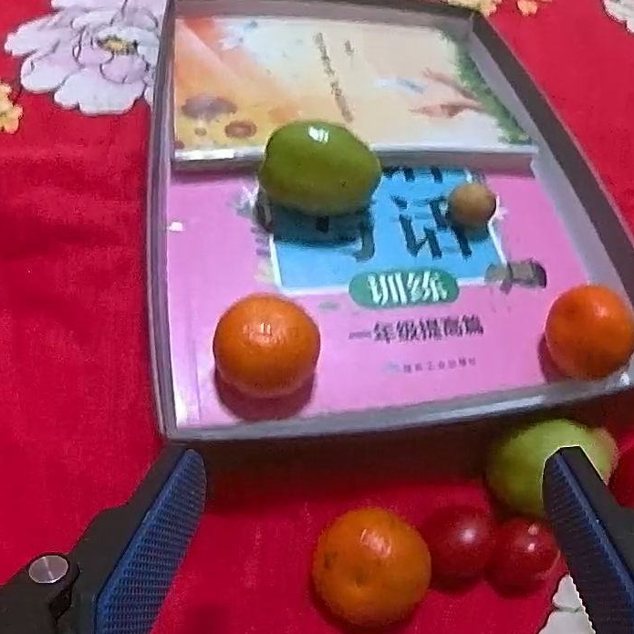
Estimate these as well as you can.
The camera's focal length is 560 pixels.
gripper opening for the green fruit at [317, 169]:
2.0 inches
